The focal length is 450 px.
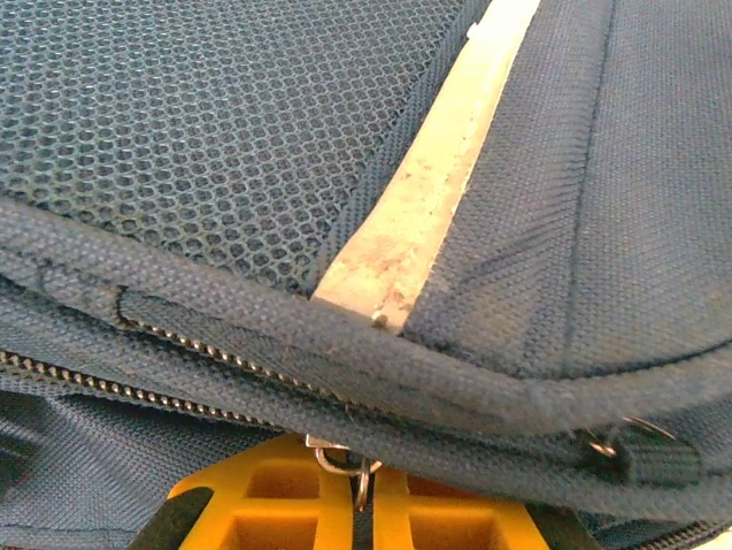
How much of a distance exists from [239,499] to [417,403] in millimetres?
28

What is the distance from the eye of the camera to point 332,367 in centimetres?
6.3

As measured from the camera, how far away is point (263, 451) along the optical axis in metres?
0.074

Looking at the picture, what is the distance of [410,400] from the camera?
62 mm

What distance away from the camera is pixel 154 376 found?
0.063 meters

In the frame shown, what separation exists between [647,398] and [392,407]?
0.037m

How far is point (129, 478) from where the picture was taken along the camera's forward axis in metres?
0.092

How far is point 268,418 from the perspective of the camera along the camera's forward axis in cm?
6.3

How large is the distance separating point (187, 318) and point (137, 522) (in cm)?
6.3

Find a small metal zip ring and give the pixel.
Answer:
(343,463)

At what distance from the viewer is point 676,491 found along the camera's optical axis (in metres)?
0.062

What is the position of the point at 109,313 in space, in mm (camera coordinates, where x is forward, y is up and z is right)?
(61, -5, -35)

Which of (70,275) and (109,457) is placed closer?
(70,275)

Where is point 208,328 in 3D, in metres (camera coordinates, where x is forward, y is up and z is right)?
(0.063, -0.007, -0.022)

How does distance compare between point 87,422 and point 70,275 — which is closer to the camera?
point 70,275

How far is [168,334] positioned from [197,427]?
0.037 metres

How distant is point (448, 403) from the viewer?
0.201ft
